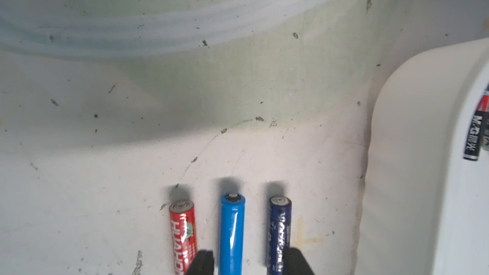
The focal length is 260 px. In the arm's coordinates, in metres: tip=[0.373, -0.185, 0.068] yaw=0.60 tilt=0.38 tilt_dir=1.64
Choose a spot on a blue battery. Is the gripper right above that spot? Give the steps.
Blue battery: at (231, 239)
Where the gripper would land: (229, 183)
Offset right in the picture: about -0.001 m
Offset up in the picture: about -0.026 m
Picture right, in the arm's axes = (cos(yaw), sin(yaw)) = (cos(0.60), sin(0.60)) = (0.825, 0.565)
Picture up, in the arm's axes = (-sin(yaw), cos(yaw)) = (-0.565, 0.825)
Move = offset right * picture right + offset up * picture up = -0.001 * (0.825, 0.565) + (-0.026) * (-0.565, 0.825) = (0.014, -0.022) m
Goal = tip + move = (0.373, -0.185) + (0.014, -0.022) = (0.387, -0.207) m
Distance to move = sqrt(0.014^2 + (-0.022)^2) = 0.026 m
Lined up (within 0.02 m)? 0.026 >= 0.02, so no
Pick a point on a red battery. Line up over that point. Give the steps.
Red battery: at (183, 231)
Where the gripper would land: (229, 183)
Offset right in the picture: about -0.027 m
Offset up in the picture: about -0.018 m
Picture right, in the arm's axes = (cos(yaw), sin(yaw)) = (cos(0.60), sin(0.60)) = (0.825, 0.565)
Picture up, in the arm's axes = (-sin(yaw), cos(yaw)) = (-0.565, 0.825)
Move = offset right * picture right + offset up * picture up = -0.027 * (0.825, 0.565) + (-0.018) * (-0.565, 0.825) = (-0.012, -0.030) m
Goal = tip + move = (0.373, -0.185) + (-0.012, -0.030) = (0.361, -0.215) m
Distance to move = sqrt((-0.012)^2 + (-0.030)^2) = 0.032 m
Lined up to begin with (within 0.02 m)? 0.032 >= 0.02, so no
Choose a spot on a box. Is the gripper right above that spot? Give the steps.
Box: at (404, 159)
Where the gripper would land: (229, 183)
Offset right in the picture: about 0.077 m
Offset up in the picture: about 0.022 m
Picture right, in the arm's axes = (cos(yaw), sin(yaw)) = (cos(0.60), sin(0.60)) = (0.825, 0.565)
Picture up, in the arm's axes = (-sin(yaw), cos(yaw)) = (-0.565, 0.825)
Move = offset right * picture right + offset up * picture up = 0.077 * (0.825, 0.565) + 0.022 * (-0.565, 0.825) = (0.051, 0.062) m
Goal = tip + move = (0.373, -0.185) + (0.051, 0.062) = (0.424, -0.123) m
Distance to move = sqrt(0.051^2 + 0.062^2) = 0.080 m
Lined up (within 0.02 m)? 0.080 >= 0.02, so no
